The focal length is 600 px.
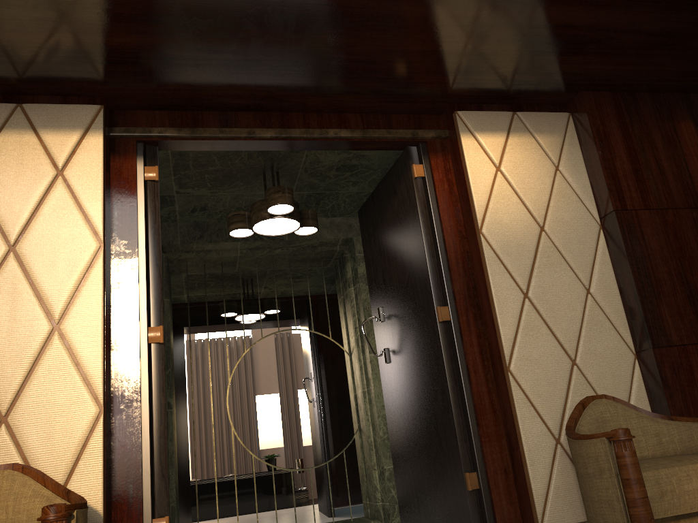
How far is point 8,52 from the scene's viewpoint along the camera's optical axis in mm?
2117

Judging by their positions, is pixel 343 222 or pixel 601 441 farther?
pixel 343 222

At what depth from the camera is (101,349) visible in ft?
6.82

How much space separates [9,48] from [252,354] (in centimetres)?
248

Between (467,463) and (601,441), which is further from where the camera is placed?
(467,463)

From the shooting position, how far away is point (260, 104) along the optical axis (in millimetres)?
2609

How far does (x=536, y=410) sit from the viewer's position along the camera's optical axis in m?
2.37

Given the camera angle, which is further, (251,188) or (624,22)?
(251,188)

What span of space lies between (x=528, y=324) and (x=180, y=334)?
7.99 feet

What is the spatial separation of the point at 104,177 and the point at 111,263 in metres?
0.33

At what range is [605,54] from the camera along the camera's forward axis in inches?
101

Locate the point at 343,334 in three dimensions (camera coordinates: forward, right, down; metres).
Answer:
(4.28, -0.04, 0.52)

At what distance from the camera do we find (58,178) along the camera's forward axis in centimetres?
225

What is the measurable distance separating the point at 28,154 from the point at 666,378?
2611mm

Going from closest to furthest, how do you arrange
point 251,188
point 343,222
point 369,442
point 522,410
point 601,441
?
point 601,441 < point 522,410 < point 251,188 < point 369,442 < point 343,222

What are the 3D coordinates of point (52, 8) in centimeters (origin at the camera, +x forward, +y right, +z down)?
(195, -95, -82)

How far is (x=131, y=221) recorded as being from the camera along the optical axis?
238 cm

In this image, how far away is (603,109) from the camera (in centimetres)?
282

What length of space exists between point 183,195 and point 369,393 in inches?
67.6

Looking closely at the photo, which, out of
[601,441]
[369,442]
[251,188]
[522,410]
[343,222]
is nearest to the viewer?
[601,441]

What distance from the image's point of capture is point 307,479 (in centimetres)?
391

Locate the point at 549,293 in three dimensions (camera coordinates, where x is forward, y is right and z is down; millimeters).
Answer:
(2532, 838, 136)

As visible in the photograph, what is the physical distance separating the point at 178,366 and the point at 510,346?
7.76 feet
